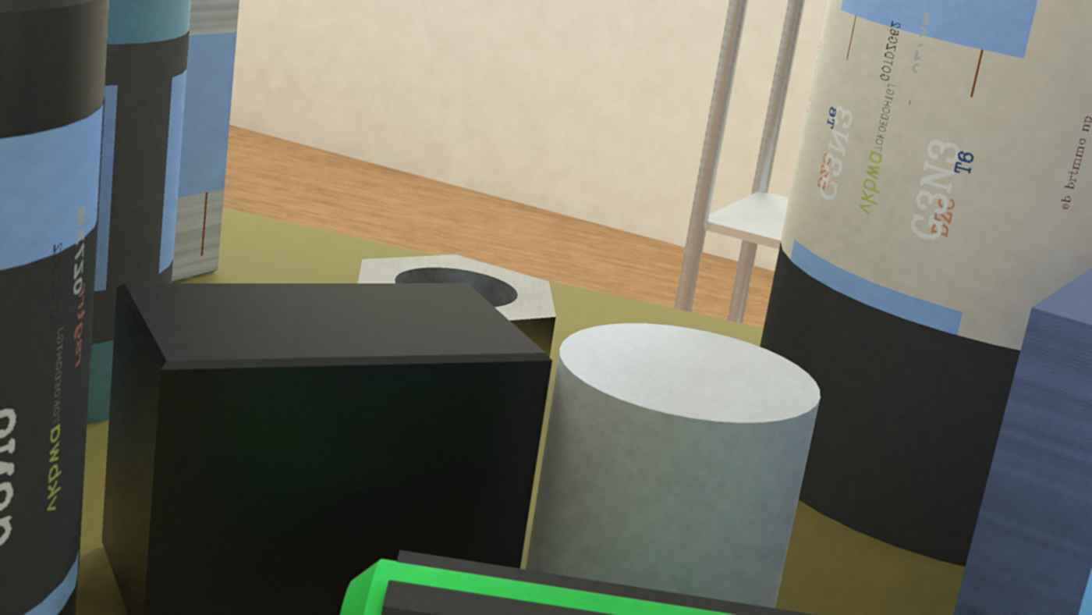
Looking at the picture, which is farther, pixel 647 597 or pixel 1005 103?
pixel 1005 103

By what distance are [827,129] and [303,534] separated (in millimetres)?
123

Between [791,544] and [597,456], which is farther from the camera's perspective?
[791,544]

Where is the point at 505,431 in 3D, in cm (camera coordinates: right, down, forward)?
(-0.6, 1.7, 21.5)

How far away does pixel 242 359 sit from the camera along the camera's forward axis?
19.6 centimetres

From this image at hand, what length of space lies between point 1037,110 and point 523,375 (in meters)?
0.095

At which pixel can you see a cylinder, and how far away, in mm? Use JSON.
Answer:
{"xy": [672, 462], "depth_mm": 202}

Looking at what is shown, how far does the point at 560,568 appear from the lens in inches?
8.44

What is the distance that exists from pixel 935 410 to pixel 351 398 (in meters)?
0.108

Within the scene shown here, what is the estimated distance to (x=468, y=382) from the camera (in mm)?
210

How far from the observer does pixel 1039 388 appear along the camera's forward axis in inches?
8.08

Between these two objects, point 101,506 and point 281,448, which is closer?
point 281,448

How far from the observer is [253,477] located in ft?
0.662

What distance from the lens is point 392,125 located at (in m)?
4.100

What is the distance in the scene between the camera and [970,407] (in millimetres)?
258

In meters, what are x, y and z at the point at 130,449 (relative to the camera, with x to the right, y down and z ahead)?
(-0.056, 0.019, 0.209)

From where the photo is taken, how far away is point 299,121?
423.0cm

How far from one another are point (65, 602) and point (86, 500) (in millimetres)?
60
